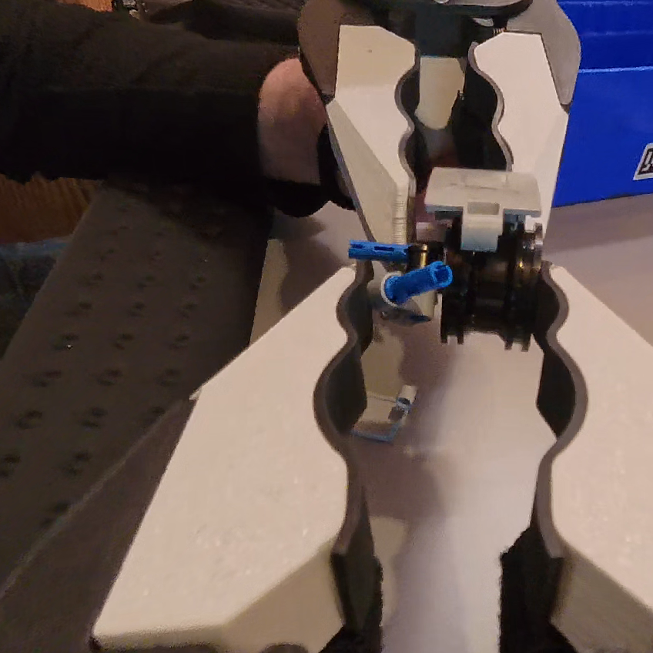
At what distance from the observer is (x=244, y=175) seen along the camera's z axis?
1.252ft

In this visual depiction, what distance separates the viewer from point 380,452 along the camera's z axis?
0.276 metres

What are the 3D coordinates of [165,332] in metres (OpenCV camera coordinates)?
(-0.069, 0.003, 0.307)

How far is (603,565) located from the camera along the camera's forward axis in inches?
2.51

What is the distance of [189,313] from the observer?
31.7cm

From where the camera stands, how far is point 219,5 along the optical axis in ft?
1.951

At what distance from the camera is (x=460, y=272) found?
13.7 centimetres

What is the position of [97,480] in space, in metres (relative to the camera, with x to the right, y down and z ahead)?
(-0.080, 0.056, 0.250)

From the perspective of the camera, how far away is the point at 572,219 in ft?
1.341

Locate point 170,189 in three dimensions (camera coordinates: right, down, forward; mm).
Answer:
(-87, -82, 398)

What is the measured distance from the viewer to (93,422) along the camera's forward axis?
0.270m

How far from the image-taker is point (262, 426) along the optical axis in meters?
0.090
